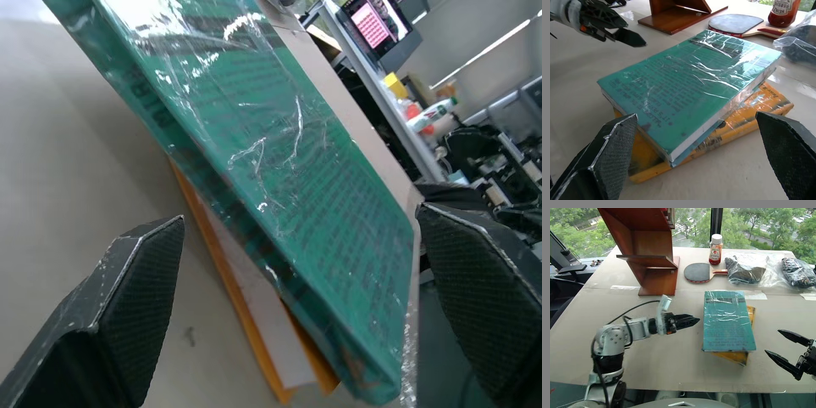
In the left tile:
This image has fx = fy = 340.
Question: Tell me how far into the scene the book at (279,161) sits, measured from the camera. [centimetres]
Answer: about 16.0 cm

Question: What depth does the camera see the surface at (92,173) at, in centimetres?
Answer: about 15.7 cm

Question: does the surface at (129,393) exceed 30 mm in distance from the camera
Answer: yes

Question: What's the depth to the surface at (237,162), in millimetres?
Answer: about 136 mm

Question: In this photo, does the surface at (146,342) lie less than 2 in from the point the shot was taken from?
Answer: no

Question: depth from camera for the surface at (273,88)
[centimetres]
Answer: about 19.9 cm

